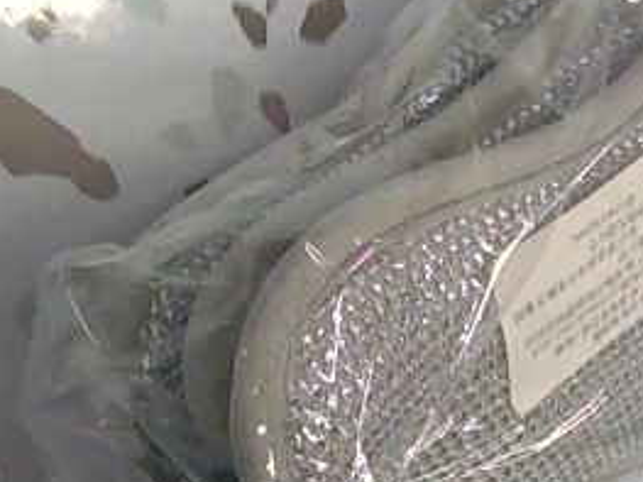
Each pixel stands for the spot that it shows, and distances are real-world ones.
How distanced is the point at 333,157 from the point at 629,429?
78mm

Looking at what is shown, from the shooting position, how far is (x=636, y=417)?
0.564 feet

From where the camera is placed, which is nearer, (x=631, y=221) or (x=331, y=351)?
(x=331, y=351)

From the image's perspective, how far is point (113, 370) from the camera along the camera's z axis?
128 millimetres

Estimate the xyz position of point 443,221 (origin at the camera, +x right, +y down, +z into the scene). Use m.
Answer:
(0.017, -0.003, 0.135)

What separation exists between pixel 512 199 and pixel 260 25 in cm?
7.5

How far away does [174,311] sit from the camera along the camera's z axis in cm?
12.5

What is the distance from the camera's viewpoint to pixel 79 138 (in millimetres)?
170

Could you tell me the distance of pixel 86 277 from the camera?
152 mm

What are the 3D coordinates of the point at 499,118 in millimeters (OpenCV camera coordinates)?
(27, -19, 148)

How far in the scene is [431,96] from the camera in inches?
5.93

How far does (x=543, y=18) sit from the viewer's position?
15.8 cm

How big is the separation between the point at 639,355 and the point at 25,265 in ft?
0.358

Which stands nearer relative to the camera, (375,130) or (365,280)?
(365,280)

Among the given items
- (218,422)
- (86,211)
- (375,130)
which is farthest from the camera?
(86,211)

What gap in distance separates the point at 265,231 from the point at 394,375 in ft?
0.086

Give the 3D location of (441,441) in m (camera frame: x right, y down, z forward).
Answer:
(0.018, 0.029, 0.137)

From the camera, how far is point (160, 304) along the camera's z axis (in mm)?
126

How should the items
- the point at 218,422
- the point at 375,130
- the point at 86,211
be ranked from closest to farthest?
the point at 218,422, the point at 375,130, the point at 86,211

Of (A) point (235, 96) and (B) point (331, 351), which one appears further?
(A) point (235, 96)

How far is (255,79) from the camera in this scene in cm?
19.4

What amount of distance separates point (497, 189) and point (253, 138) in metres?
0.069

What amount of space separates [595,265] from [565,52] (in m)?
0.035
